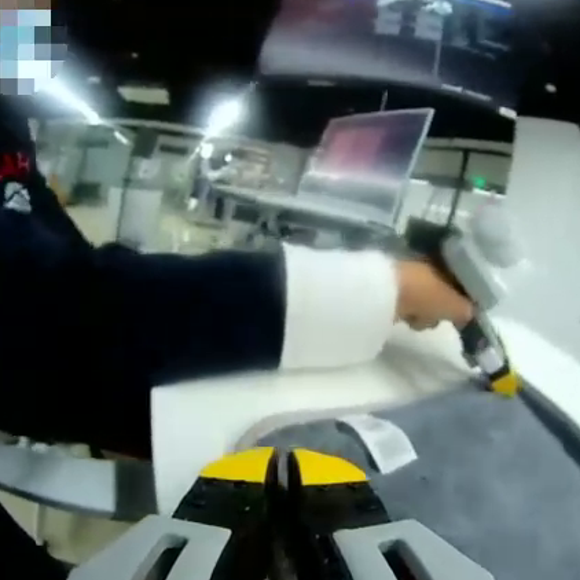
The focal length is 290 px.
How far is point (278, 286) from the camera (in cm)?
18.6
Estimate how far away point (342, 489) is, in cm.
7.8
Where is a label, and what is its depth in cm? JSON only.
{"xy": [388, 444], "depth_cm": 14.9}
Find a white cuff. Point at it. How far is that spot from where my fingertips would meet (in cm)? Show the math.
Where the fingertips would meet: at (299, 436), depth ≈ 12.8 cm
White cuff: at (340, 290), depth ≈ 19.6 cm
Forward = object depth − fingertip depth = 19.6 − 12.8 = 6.8 cm
Right of the fingertips ≈ 3.3 cm
Down from the fingertips ≈ -7.3 cm
Distance = √(forward² + right² + down²) = √(6.8² + 3.3² + (-7.3)²) = 10.5 cm
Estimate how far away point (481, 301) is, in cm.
21.8
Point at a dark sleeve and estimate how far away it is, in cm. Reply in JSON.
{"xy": [165, 318], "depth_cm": 16.7}
